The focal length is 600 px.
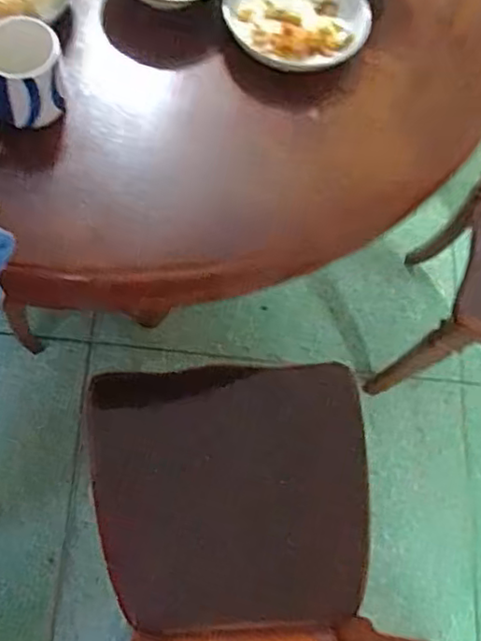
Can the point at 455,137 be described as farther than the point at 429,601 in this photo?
No

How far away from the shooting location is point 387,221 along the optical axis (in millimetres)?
833

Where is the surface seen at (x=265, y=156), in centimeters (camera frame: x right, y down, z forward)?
(2.5, -20.5, 82.8)

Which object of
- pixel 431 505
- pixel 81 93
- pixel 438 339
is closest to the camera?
pixel 81 93

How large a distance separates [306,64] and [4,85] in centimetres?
37.4

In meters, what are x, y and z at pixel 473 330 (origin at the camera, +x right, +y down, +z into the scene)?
(0.409, 0.028, 1.197)

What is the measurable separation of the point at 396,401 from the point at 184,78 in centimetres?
101.2

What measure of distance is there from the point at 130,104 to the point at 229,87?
130mm

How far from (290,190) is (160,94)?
0.700 feet

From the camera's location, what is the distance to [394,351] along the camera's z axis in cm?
159.9

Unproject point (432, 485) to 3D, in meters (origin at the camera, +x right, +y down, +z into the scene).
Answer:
(0.453, 0.408, 1.528)

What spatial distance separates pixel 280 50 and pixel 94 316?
32.19 inches

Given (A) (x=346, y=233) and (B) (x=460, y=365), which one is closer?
(A) (x=346, y=233)

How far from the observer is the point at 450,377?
5.374 ft

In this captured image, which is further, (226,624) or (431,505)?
(431,505)

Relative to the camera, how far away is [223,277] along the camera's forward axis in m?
0.723

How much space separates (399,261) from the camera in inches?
68.07

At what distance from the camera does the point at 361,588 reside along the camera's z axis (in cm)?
94.1

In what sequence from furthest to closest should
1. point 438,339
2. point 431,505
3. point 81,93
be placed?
point 431,505
point 438,339
point 81,93

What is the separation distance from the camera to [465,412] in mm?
1621

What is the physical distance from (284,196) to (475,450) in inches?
41.05

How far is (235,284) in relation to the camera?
0.738 meters

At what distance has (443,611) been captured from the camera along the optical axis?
138.5 cm
